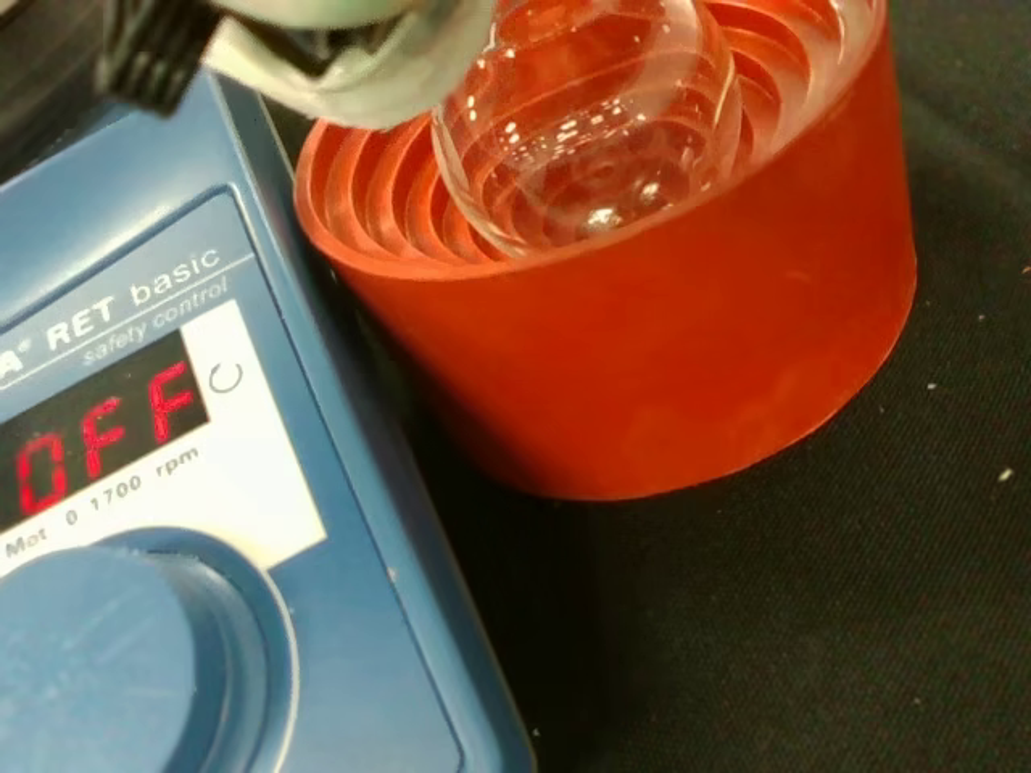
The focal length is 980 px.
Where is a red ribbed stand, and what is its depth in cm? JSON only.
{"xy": [641, 361], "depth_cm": 13.3}
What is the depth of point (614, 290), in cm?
12.4
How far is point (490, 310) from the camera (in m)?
0.129
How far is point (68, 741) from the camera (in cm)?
9.9
